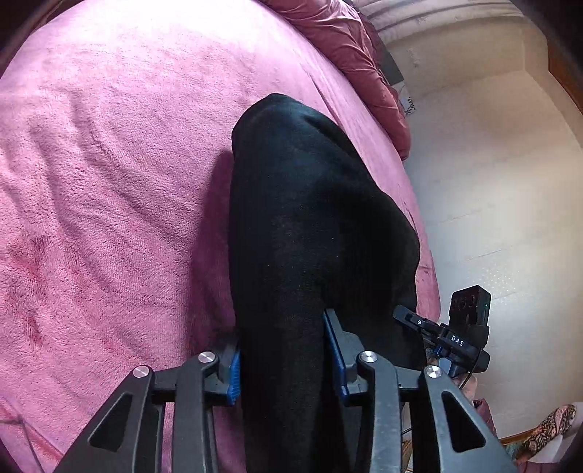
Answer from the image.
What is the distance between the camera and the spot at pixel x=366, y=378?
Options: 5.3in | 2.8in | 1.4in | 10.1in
2.8in
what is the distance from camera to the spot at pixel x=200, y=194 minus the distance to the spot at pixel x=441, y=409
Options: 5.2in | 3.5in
3.5in
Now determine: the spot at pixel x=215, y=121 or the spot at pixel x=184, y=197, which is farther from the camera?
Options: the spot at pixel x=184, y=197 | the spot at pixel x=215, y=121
the spot at pixel x=215, y=121
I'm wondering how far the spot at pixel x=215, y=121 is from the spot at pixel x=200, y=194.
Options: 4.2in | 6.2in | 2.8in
2.8in
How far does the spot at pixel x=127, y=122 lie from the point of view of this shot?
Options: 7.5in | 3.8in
3.8in
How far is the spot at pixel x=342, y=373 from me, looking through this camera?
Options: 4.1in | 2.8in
2.8in
